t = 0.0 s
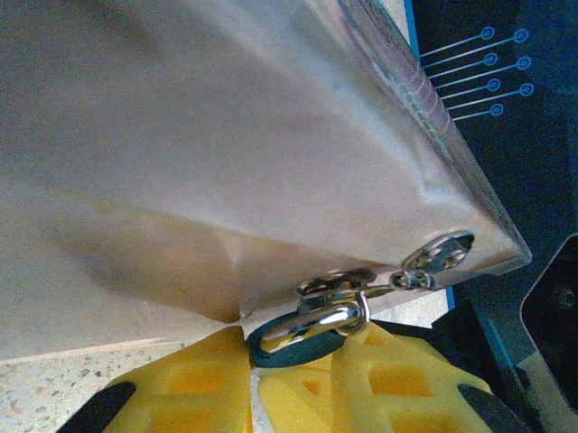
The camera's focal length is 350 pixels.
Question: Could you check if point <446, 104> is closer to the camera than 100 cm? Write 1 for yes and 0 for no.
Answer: 1

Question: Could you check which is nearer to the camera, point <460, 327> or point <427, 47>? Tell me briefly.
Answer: I'd say point <460, 327>.

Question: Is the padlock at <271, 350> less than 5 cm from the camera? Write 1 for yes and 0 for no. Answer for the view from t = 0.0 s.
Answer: 0

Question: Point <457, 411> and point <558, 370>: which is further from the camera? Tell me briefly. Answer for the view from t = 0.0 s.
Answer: I'd go with point <558, 370>.

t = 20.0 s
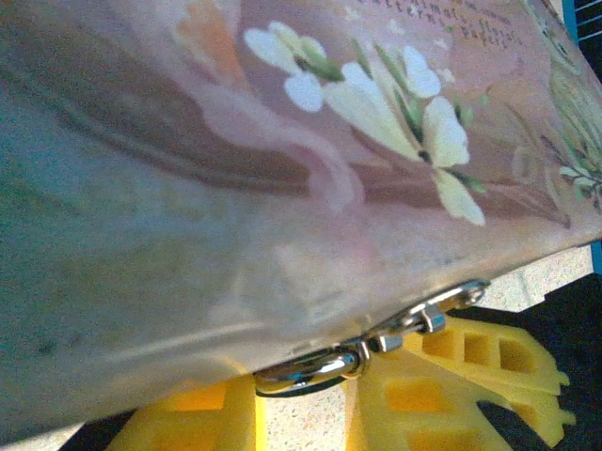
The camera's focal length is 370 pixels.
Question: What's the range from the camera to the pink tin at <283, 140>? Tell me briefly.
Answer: 6.3 cm, roughly.

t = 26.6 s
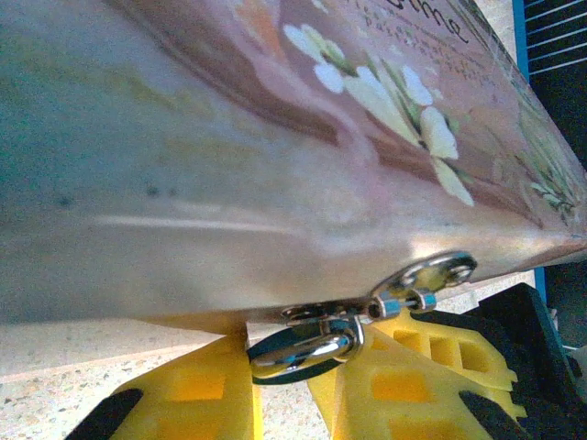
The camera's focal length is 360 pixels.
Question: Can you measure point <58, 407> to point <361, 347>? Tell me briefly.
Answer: Straight line: 14.9 cm.

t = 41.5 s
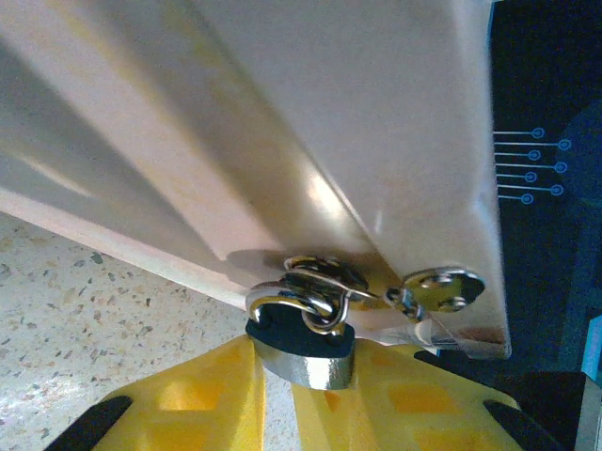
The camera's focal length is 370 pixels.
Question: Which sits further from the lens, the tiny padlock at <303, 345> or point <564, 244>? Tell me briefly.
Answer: Point <564, 244> is more distant.

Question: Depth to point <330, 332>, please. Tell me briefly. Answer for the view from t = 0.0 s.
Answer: Depth: 7.3 cm.

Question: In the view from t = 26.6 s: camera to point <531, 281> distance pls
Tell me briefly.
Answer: Looks like 51.9 cm.

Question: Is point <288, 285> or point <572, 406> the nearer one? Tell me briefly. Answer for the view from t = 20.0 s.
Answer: It's point <288, 285>.

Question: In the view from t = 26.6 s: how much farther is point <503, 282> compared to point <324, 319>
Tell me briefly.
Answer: It's 37.2 cm farther away.

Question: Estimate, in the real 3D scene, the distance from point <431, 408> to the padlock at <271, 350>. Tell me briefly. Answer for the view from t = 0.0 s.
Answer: approx 3.0 cm

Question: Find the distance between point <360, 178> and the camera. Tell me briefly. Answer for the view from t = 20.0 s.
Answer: That's 6.9 cm.

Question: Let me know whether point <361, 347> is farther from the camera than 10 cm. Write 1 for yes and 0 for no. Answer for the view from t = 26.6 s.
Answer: 0

